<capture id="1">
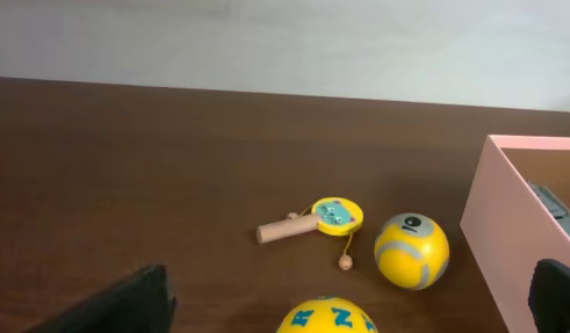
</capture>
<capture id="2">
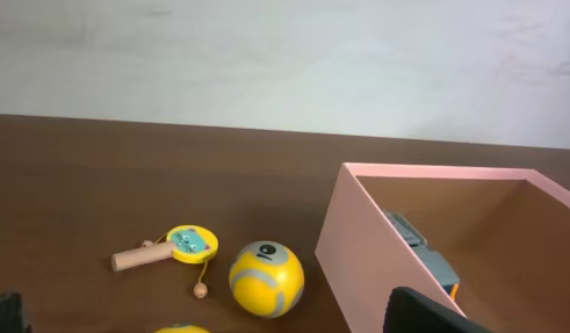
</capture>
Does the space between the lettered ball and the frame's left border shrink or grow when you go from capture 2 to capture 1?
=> grow
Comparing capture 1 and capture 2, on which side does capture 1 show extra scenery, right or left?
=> left
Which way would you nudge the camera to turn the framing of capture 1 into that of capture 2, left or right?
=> right
